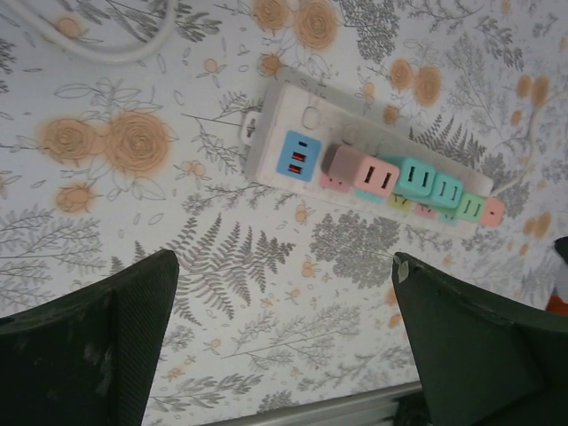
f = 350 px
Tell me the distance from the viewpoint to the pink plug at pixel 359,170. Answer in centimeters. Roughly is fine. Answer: 25
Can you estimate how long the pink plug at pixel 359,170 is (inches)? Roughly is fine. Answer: 2
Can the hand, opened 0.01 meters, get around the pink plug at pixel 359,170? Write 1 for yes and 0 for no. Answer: 0
